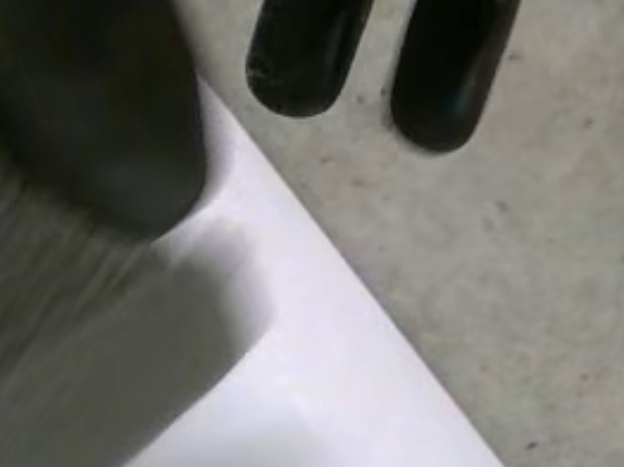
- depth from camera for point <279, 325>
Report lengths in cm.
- 40.4 centimetres.
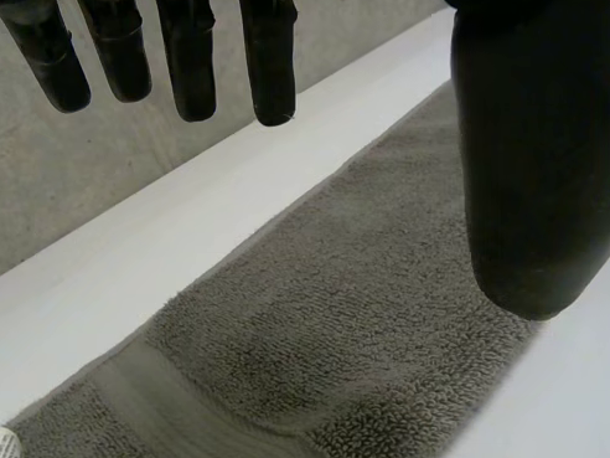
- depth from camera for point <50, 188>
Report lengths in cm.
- 59.9 centimetres.
